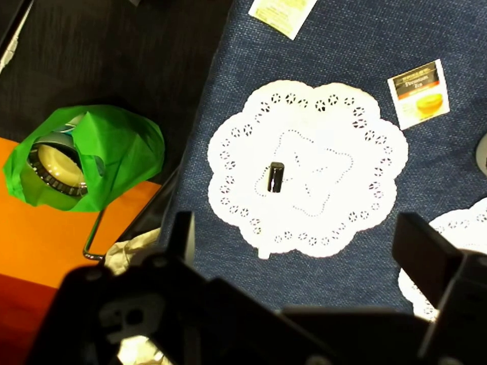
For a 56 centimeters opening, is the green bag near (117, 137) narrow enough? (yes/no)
Yes.
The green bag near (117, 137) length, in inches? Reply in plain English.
The estimated length of the green bag near (117, 137) is 16.4 inches.
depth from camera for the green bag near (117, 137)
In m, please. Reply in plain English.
The range from the camera to the green bag near (117, 137) is 0.973 meters.
